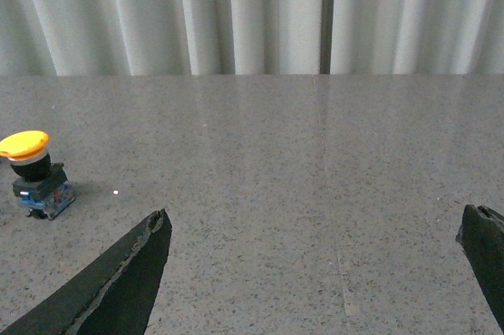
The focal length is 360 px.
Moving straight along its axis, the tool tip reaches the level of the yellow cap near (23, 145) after 18.4 cm.
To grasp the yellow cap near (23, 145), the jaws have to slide left.
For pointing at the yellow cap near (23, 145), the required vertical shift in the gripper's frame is down.
